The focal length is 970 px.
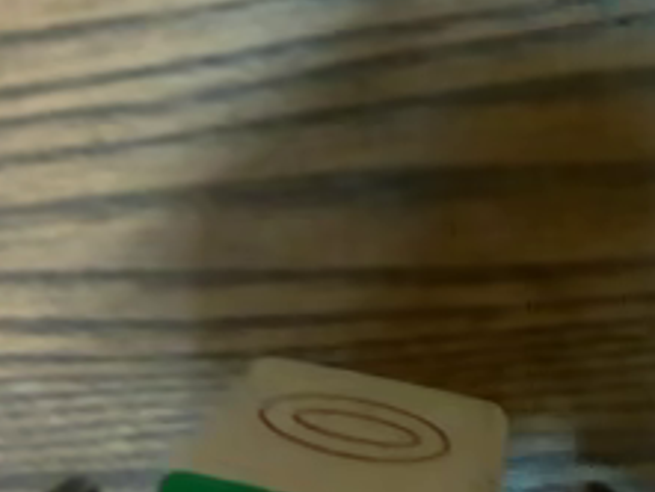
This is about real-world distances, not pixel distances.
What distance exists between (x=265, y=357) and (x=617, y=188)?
0.045 meters

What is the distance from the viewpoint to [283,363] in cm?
11.3

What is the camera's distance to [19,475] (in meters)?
0.127

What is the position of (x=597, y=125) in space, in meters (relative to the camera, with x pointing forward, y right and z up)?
(0.101, 0.029, 0.013)

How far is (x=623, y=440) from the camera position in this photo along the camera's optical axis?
0.354 ft

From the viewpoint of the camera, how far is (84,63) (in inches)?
4.44

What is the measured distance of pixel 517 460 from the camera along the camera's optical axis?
111mm

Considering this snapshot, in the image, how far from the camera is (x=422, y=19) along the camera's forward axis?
0.337 ft

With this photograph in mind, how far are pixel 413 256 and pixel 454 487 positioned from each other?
0.096 feet

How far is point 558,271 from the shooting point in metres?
0.106

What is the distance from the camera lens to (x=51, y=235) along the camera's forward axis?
119mm

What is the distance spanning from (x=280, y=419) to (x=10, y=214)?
0.046 m

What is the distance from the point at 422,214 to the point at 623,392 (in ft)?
0.097

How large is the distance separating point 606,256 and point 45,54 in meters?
0.069

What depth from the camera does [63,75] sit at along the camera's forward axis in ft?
0.373

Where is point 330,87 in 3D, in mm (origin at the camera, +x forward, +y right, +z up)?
(107, 0, 18)

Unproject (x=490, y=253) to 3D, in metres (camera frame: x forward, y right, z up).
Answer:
(0.107, 0.018, -0.001)

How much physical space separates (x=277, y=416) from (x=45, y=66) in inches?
1.99
